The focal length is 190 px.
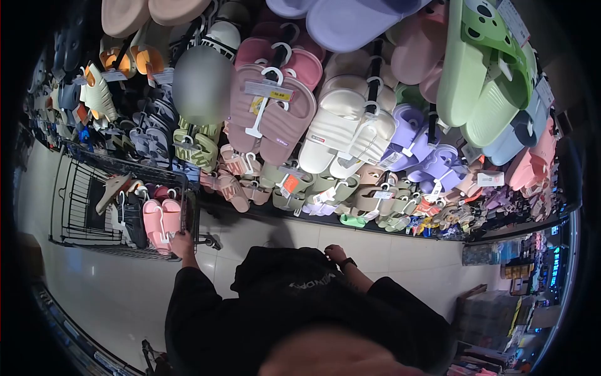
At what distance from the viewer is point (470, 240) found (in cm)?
165.7

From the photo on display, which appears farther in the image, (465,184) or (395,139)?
(465,184)

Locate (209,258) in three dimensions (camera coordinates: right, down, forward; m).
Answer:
(-0.738, 0.581, 1.256)

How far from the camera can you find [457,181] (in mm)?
549

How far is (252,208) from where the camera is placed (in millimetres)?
1258

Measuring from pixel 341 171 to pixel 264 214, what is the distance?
2.955ft

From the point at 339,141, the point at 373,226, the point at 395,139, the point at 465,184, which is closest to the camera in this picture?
the point at 339,141

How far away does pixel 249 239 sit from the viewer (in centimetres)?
133.1

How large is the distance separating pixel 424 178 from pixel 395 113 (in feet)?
1.15

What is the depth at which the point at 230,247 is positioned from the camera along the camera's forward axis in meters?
1.27

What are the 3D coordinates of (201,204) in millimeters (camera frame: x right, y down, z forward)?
(-715, 147, 1176)

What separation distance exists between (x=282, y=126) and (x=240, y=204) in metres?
0.77

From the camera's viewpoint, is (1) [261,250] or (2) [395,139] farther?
(1) [261,250]

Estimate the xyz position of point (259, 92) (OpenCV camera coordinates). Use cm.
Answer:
(-8.8, -17.3, 33.2)

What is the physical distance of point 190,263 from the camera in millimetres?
495

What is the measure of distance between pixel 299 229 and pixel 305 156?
1.10 metres

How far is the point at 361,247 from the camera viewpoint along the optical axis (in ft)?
5.41

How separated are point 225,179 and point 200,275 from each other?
2.000ft

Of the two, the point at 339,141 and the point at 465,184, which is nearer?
the point at 339,141

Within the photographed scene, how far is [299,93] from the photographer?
0.35m

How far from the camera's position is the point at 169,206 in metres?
0.63

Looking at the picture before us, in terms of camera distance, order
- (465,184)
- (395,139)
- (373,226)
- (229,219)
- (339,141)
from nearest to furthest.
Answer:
(339,141) < (395,139) < (465,184) < (229,219) < (373,226)

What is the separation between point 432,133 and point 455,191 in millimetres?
439
